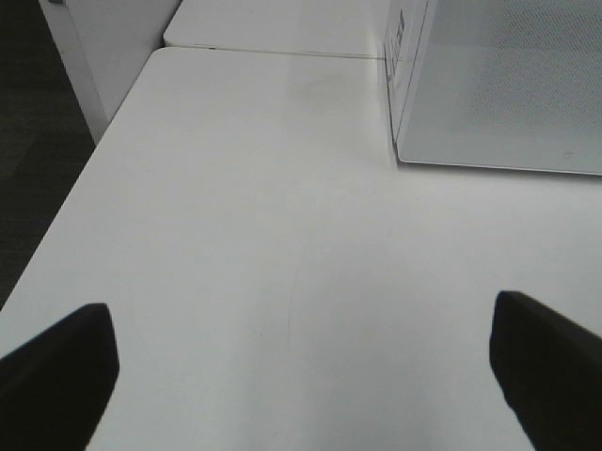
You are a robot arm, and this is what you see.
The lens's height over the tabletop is 14.2 inches.
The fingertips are 9.9 inches off the tabletop.
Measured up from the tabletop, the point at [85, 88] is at 2.1 inches.
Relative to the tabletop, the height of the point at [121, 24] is 3.2 inches.
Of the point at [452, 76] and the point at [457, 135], the point at [457, 135] is lower.
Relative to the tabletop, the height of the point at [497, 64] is 5.5 inches.
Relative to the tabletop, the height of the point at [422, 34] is 6.3 inches.
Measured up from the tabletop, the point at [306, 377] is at 0.0 inches.
